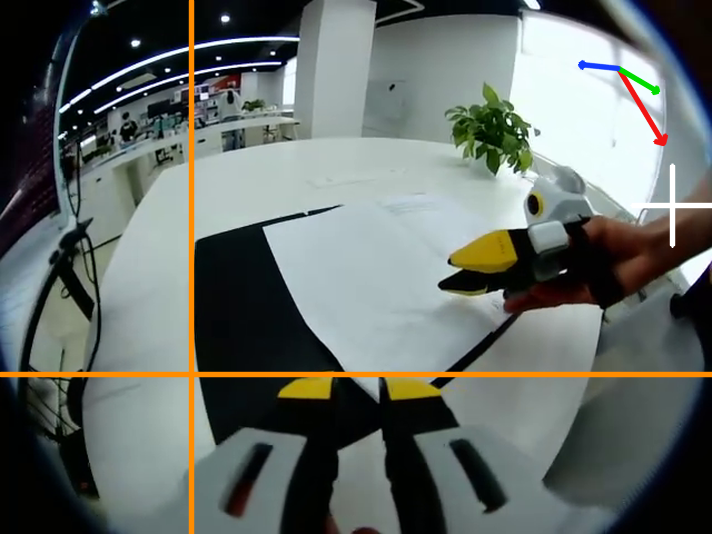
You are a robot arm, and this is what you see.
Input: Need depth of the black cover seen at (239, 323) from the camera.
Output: The distance between the lens and the black cover seen at (239, 323) is 8.0 in.
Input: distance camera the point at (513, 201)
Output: The camera's distance to the point at (513, 201) comes out to 23.4 in.
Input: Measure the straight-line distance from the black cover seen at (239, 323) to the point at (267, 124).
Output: Going straight from the black cover seen at (239, 323) to the point at (267, 124) covers 95.0 in.
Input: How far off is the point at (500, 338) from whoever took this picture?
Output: The distance between the lens and the point at (500, 338) is 8.4 in.
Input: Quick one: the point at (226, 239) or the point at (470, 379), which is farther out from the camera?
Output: Comparing the point at (470, 379) with the point at (226, 239), the object at greater depth is the point at (226, 239).
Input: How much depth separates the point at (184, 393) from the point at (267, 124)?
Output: Compared with the point at (184, 393), the point at (267, 124) is farther from the lens by 70.1 in.
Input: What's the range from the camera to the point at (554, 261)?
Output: The point at (554, 261) has a depth from the camera of 5.6 in.
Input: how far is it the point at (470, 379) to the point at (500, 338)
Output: A string stretched from the point at (470, 379) to the point at (500, 338) would measure 2.7 in.
